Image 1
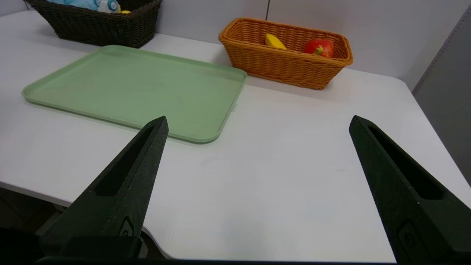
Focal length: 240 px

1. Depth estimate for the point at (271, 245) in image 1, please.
Depth: 27.2 centimetres.
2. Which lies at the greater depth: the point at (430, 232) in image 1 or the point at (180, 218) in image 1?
The point at (180, 218) in image 1.
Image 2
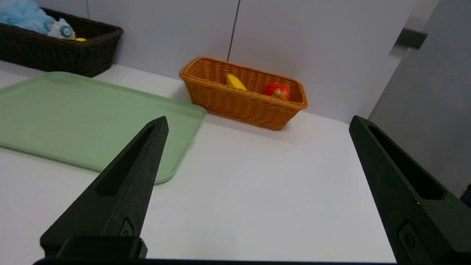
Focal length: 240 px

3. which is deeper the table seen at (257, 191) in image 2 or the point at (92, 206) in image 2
The table seen at (257, 191) in image 2, I'd say.
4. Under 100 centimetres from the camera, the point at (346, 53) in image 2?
yes
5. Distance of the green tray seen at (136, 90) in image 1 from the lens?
The depth is 48.3 centimetres.
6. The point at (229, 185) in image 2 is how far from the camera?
Roughly 38.2 centimetres.
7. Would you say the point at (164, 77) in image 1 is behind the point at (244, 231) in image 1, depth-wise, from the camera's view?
yes
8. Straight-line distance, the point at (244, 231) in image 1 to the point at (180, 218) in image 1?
Somewhere around 7.9 centimetres.
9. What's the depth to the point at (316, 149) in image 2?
Close to 53.3 centimetres.
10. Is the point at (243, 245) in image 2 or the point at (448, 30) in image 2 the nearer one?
Pretty sure it's the point at (243, 245) in image 2.
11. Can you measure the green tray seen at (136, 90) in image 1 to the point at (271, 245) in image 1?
Roughly 38.8 centimetres.
